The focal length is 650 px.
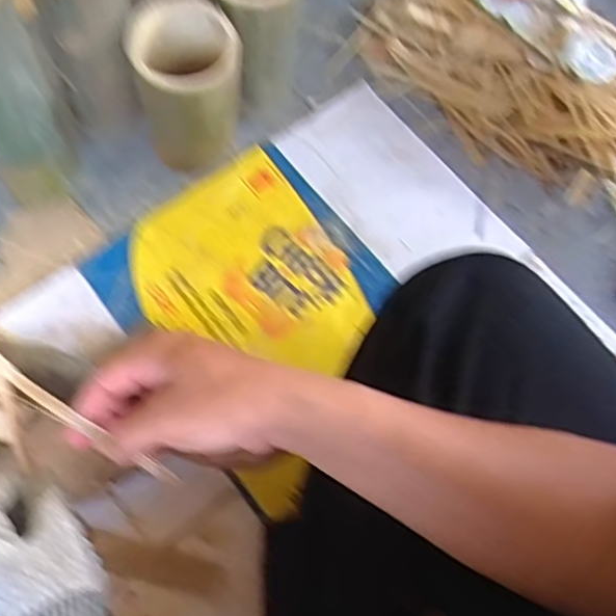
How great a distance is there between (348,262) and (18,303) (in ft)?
1.120

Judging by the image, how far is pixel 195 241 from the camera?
2.231 feet

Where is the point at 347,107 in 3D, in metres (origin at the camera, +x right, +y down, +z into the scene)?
(0.045, -0.236, 0.757)

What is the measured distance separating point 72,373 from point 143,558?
0.572 ft

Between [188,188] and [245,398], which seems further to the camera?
[188,188]

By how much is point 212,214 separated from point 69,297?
174mm

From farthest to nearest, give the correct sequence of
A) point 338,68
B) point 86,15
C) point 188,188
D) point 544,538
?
point 338,68 → point 188,188 → point 86,15 → point 544,538

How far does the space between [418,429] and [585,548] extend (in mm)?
110

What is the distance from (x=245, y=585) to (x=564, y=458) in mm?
309

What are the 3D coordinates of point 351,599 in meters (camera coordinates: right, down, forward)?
(0.030, 0.210, 0.482)

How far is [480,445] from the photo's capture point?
0.398m

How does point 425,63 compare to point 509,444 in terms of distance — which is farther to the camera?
point 425,63

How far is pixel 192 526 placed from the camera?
1.918 feet

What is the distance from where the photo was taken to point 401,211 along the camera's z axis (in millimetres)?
713

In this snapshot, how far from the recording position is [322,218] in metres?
0.711

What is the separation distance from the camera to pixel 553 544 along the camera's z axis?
38.6cm

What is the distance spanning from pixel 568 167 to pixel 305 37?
34.8cm

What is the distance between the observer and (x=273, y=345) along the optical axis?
0.653m

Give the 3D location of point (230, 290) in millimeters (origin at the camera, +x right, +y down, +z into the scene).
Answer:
(-81, -19, 667)

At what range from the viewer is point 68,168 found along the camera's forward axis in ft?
2.220

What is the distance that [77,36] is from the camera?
21.97 inches

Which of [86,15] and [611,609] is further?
[86,15]

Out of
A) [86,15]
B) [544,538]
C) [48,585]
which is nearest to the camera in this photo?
[48,585]
